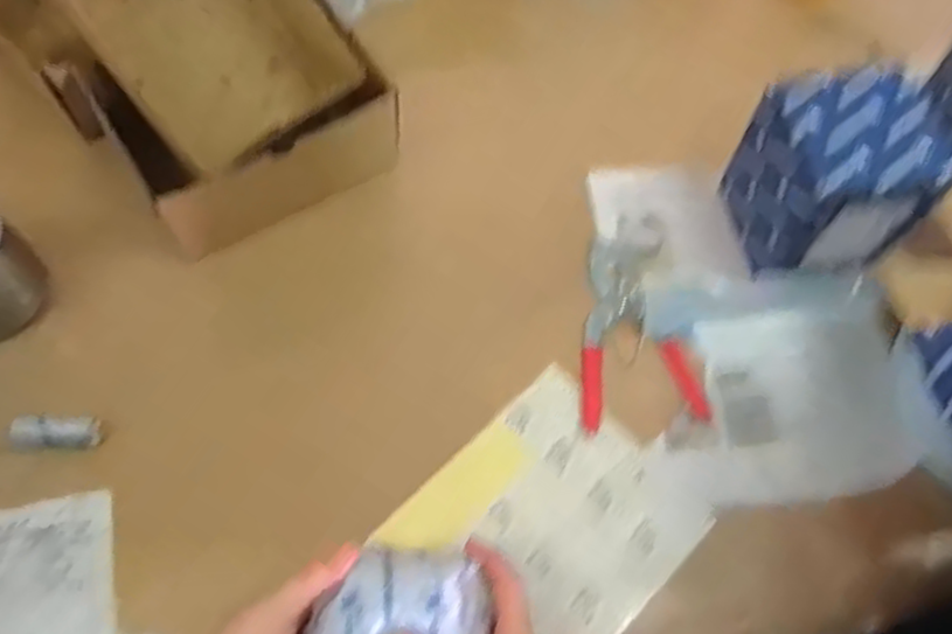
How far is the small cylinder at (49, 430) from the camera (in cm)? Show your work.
Endpoints: (7, 432), (102, 432)
Real span: about 6.7 cm
Apparent span = 102 - 7 = 95 px
Focal length: about 800 px
Distance from the camera = focal length * real span / apparent span = 800 * 6.7 / 95 = 56.4 cm
